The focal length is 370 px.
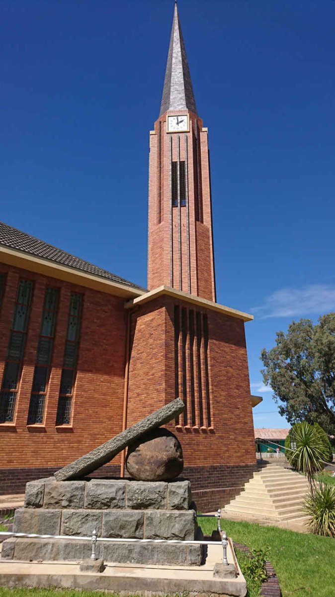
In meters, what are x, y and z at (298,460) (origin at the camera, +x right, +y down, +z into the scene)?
(4.39, 5.42, 12.38)

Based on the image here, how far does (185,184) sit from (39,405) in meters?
13.6

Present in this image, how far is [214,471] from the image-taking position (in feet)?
45.1

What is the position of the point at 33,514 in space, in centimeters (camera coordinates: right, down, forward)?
(-198, 319, 547)

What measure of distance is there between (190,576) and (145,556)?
0.76 meters

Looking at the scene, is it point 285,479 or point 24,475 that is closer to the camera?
point 24,475

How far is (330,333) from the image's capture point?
36688 millimetres

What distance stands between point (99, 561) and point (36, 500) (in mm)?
1392

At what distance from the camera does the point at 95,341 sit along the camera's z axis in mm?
14344

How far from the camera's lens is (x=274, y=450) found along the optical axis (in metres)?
39.3

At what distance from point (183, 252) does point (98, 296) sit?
18.8 ft

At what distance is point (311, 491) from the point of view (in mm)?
10836

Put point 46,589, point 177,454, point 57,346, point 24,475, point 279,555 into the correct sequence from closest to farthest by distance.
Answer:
point 46,589, point 177,454, point 279,555, point 24,475, point 57,346

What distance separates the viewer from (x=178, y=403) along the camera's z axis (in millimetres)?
6238

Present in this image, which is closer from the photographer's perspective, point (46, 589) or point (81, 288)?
point (46, 589)

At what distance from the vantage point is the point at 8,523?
8664 mm

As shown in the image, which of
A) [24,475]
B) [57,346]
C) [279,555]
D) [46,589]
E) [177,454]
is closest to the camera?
[46,589]

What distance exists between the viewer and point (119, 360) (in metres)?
14.9

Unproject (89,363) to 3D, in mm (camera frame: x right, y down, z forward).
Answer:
(-2918, 2452, 13906)

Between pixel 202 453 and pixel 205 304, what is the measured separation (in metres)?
5.79

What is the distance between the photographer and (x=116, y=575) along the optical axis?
4637 mm

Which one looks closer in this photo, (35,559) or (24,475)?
(35,559)

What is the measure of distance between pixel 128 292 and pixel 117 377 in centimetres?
342
